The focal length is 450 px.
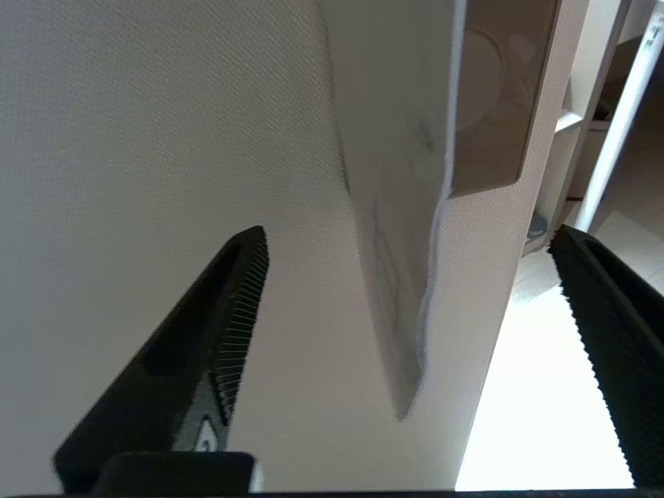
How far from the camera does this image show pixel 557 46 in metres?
0.174

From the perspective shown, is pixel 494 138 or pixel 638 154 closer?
pixel 494 138

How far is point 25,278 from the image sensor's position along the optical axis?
0.608 feet

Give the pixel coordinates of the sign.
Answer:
(400, 173)

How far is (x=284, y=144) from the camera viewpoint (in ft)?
0.572

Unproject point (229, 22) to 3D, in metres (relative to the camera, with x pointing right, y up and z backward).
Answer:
(-0.031, 0.069, -0.140)

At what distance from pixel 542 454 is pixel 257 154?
3.264 feet

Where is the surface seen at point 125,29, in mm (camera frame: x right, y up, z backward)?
(-60, 64, -135)

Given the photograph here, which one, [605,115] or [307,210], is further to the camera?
[605,115]

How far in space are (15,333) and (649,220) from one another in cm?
157.6

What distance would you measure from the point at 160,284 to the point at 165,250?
2.0 cm

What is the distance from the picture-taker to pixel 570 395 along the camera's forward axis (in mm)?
977

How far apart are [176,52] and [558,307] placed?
119.9cm

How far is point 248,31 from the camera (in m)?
0.144

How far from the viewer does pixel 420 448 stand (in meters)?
0.450

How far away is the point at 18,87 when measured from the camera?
13.9 centimetres

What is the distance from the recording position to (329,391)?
1.024 feet

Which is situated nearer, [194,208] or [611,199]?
[194,208]
